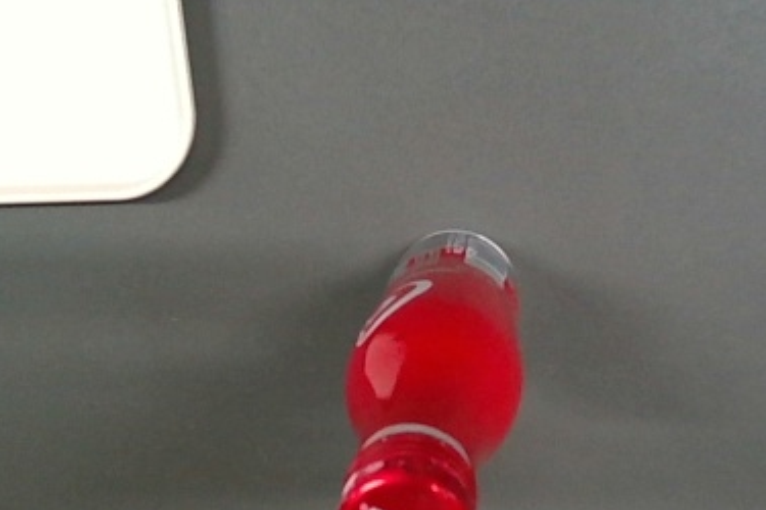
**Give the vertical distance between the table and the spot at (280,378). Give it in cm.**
0.0 centimetres

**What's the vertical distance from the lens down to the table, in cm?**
31.9 centimetres

